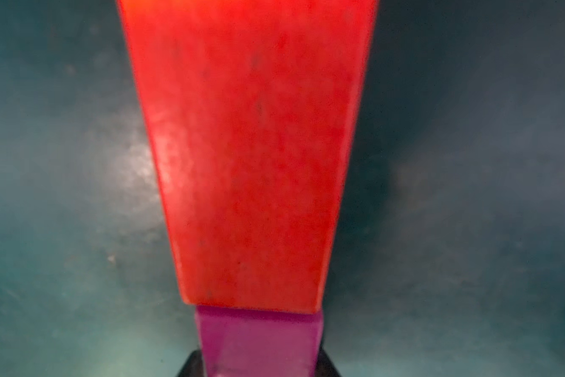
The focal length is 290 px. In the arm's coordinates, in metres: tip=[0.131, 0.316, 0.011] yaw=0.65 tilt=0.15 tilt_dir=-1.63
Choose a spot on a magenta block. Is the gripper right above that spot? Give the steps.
Magenta block: pixel (261, 346)
Where the gripper would land: (252, 376)
Offset right in the picture ≈ 0.002 m
Offset up in the picture ≈ 0.026 m
Picture right, in the arm's axes = (cos(yaw), sin(yaw)) = (cos(0.65), sin(0.65)) = (0.796, 0.605)
Picture up, in the arm's axes = (-sin(yaw), cos(yaw)) = (-0.605, 0.796)
Move = offset right × picture right + offset up × picture up = 0.002 × (0.796, 0.605) + 0.026 × (-0.605, 0.796) = (-0.014, 0.022) m
Target = tip + move = (0.131, 0.316) + (-0.014, 0.022) = (0.117, 0.338) m
Length of the move = √((-0.014)² + 0.022²) = 0.026 m
Lined up (within 0.02 m)? 0.026 ≥ 0.02, so no
